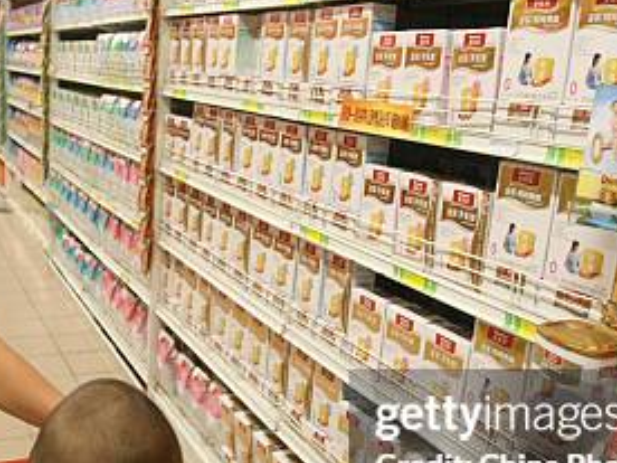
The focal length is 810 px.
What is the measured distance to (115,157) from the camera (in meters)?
4.93

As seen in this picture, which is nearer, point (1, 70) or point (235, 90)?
point (235, 90)

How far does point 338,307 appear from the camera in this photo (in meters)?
2.59

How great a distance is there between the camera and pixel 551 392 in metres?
1.83

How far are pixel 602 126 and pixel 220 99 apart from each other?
1949 mm

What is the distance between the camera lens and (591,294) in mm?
1671

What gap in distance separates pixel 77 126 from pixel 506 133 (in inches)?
178

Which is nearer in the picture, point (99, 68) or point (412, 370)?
point (412, 370)

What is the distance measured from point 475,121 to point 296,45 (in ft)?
3.15

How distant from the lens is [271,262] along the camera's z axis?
9.85ft

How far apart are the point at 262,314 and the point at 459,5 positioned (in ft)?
4.09

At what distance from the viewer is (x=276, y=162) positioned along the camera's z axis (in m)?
2.92

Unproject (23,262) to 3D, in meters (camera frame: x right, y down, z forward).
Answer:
(-2.66, 0.29, 7.32)

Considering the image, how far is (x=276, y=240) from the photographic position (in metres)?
2.99

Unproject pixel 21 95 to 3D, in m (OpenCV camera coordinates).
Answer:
(-3.18, -1.51, 8.80)

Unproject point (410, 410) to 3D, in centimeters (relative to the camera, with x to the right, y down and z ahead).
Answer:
(27, 49, 221)

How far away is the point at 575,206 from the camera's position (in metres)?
1.63

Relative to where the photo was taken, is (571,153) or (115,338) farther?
(115,338)

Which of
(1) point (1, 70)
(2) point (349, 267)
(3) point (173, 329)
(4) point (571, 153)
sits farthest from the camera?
(1) point (1, 70)

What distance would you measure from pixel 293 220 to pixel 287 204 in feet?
0.35

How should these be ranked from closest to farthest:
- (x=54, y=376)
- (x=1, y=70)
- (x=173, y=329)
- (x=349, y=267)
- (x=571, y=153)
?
(x=571, y=153) < (x=349, y=267) < (x=173, y=329) < (x=54, y=376) < (x=1, y=70)

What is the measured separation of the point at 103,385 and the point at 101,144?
4.26 m

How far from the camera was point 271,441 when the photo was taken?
3.04m
